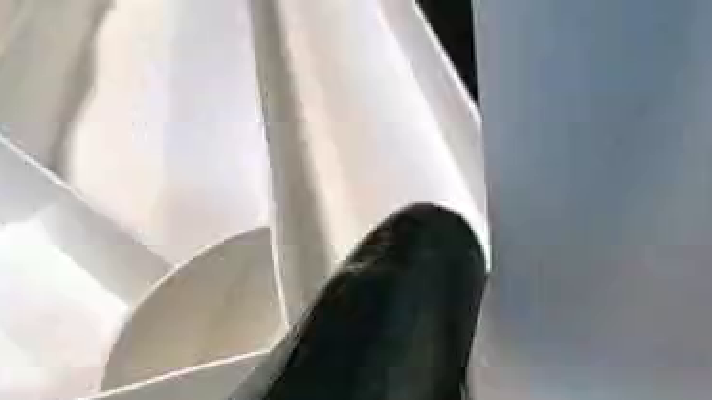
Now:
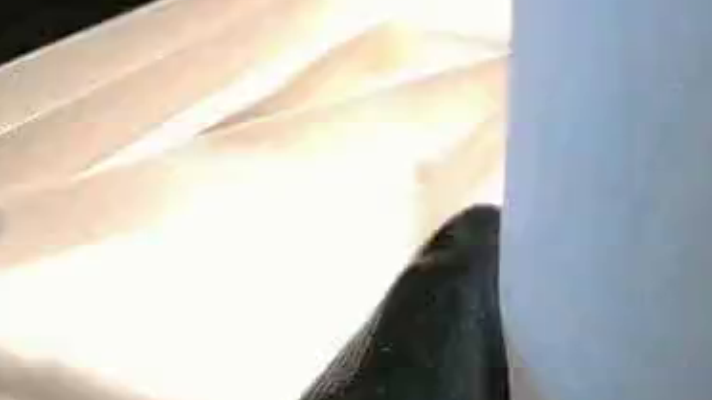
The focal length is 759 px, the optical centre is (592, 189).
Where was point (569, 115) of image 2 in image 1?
moved
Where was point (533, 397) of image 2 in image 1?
moved
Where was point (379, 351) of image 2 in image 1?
on the gripper
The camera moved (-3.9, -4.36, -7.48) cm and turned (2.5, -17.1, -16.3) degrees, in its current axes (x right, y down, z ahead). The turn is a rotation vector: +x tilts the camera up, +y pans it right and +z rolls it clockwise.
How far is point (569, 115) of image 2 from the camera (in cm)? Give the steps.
Match in image 1: it moved, so can't triangulate
Depth by eye ≈ 6.8 cm
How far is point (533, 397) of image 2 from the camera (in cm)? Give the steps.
Match in image 1: it moved, so can't triangulate
Depth by eye ≈ 8.2 cm
